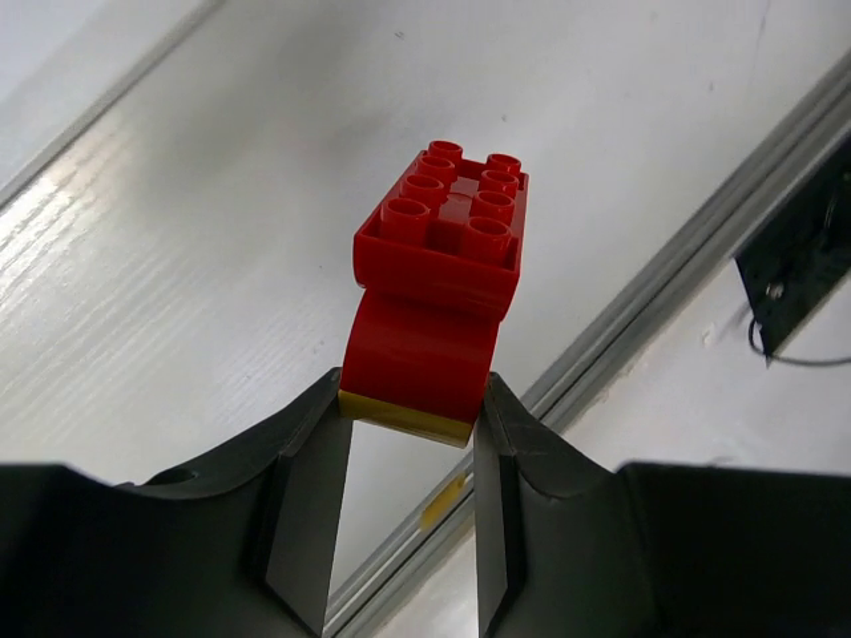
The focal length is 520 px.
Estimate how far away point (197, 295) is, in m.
0.216
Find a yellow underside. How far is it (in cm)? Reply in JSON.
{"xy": [430, 425], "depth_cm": 12.0}
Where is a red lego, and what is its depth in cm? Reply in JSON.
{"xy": [439, 246], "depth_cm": 11.2}
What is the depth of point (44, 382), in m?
0.202
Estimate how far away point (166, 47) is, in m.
0.180
